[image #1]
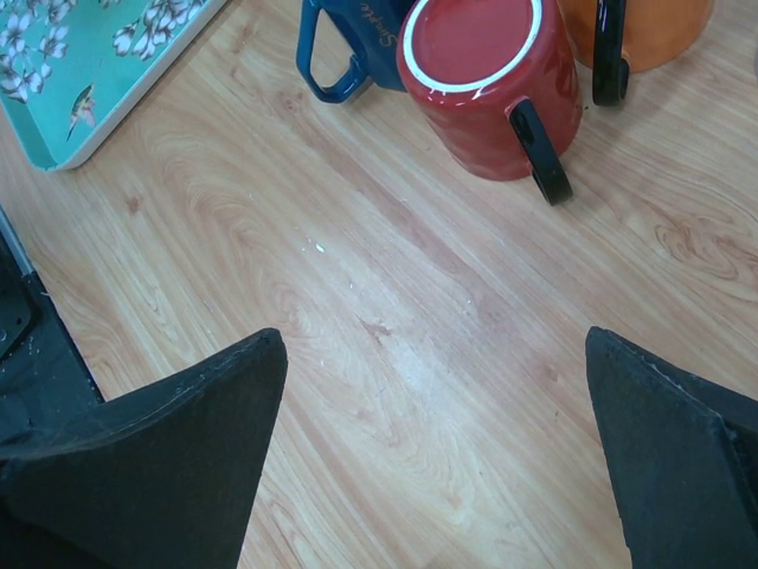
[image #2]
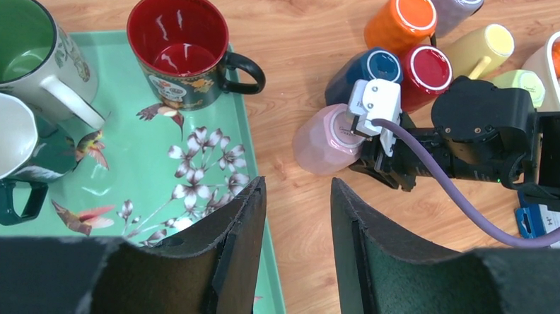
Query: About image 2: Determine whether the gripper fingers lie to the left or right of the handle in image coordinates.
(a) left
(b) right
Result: b
